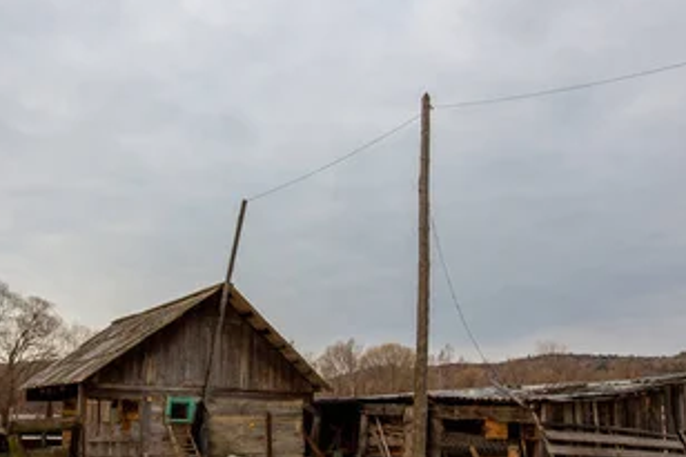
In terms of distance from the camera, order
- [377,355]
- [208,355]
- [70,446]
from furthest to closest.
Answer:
1. [377,355]
2. [208,355]
3. [70,446]

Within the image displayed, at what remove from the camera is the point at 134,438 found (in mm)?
15443

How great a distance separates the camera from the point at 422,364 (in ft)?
46.9

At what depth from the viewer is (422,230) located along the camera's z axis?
15410mm

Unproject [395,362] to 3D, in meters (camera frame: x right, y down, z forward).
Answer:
(6.38, 17.52, 74.02)

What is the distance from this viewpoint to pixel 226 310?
59.0ft

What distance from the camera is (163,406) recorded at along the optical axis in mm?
16244

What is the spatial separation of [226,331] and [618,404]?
40.6 feet

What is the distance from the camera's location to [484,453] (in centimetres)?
1640

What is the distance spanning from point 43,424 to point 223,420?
4.95m

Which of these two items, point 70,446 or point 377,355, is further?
point 377,355

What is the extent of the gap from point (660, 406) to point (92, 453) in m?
17.7

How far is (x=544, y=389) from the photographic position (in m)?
18.4

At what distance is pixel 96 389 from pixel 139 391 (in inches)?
45.9

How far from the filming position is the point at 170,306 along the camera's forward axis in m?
18.7

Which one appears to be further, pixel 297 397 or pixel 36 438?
pixel 297 397

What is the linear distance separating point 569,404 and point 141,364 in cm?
1229

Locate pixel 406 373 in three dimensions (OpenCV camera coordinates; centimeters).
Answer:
(738, 1793, 7007)

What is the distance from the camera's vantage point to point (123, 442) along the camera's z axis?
15.2 m

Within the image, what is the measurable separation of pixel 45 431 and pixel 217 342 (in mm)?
5292

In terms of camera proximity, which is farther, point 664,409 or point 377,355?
point 377,355

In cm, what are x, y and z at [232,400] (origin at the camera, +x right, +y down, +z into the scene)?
(-343, 538, 1738)

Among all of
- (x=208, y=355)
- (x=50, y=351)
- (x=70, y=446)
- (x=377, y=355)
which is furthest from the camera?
(x=377, y=355)
